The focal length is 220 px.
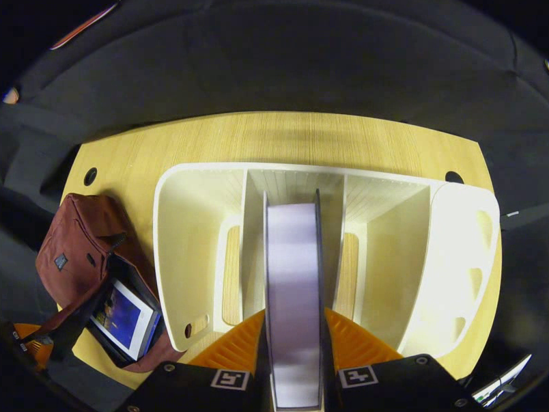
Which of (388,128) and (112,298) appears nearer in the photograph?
(112,298)

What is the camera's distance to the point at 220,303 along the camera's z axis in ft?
1.028

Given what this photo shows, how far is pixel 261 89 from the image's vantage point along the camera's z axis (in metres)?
0.298

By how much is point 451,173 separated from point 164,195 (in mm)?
500

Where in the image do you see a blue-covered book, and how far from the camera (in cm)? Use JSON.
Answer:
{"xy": [124, 318], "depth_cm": 27.3}

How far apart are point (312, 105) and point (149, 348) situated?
1.881 feet

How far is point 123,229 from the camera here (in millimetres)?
332

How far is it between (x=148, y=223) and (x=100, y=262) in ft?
0.425

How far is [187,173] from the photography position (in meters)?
0.183

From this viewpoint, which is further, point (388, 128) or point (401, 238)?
point (388, 128)

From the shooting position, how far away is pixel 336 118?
1.303 ft

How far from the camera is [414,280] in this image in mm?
176

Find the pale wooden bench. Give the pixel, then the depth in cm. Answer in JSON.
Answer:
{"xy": [286, 134], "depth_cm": 39.3}

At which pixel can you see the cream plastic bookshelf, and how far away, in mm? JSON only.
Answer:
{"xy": [191, 244], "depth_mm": 252}

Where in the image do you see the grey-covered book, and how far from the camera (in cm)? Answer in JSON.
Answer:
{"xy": [292, 299], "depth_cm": 12.1}

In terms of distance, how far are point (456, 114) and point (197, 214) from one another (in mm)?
459

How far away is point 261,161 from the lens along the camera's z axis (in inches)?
14.99

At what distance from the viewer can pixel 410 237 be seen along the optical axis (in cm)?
20.0

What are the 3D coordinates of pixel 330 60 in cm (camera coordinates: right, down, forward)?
(6.2, -20.1, 20.6)

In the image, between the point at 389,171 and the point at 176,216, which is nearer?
the point at 176,216

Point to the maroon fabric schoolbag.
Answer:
[74,244]

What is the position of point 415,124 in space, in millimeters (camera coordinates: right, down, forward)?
(296, -206, 376)
